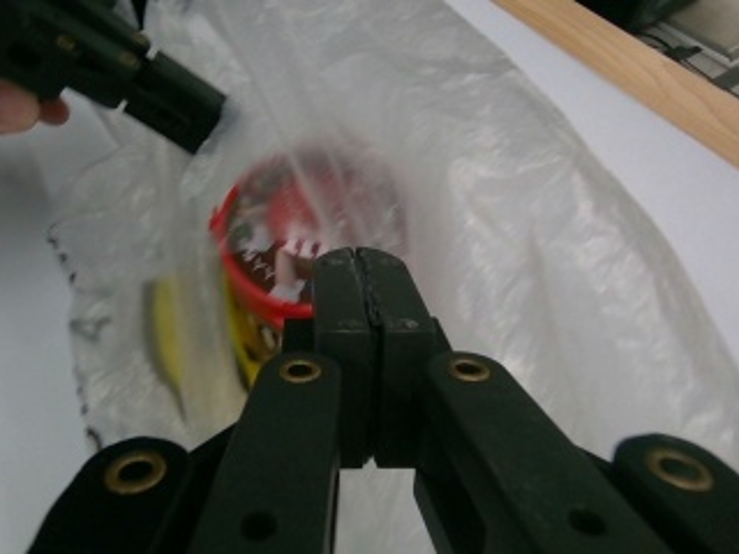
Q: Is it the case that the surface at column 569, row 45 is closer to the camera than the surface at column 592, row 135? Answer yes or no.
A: no
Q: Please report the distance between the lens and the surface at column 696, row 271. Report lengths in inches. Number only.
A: 9.8
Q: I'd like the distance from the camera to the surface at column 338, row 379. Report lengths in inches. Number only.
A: 2.8
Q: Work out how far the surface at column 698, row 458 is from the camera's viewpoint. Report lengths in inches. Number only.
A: 2.4
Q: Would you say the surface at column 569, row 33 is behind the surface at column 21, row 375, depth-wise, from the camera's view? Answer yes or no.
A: yes
